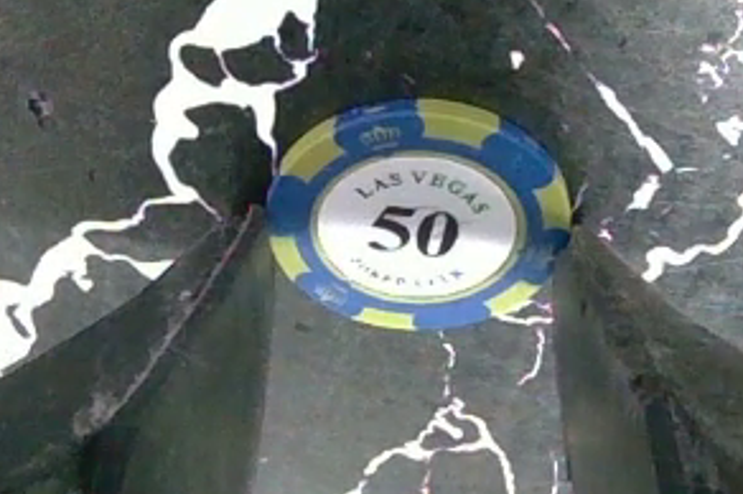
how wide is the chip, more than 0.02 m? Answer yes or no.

Yes

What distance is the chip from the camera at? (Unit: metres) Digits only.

0.140

